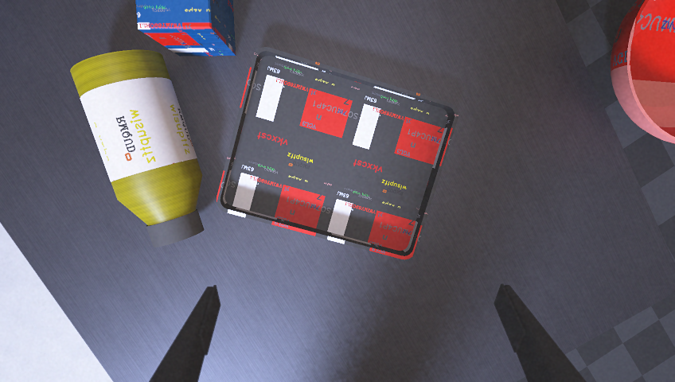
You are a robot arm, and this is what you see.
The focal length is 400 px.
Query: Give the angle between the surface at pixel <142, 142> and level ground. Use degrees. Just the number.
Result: 18
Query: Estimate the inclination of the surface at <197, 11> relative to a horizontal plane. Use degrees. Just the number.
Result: 0
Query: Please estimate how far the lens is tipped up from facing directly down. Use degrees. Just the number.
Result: 8
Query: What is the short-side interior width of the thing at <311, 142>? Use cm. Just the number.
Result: 9.9
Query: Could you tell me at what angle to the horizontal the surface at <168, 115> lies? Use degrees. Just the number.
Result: 61
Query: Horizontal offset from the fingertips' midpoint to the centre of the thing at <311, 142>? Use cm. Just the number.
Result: 4.4
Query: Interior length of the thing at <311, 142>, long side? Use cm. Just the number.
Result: 12.7
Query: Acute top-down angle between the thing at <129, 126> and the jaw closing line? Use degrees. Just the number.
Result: 74
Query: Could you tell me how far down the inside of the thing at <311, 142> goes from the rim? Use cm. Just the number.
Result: 1.3
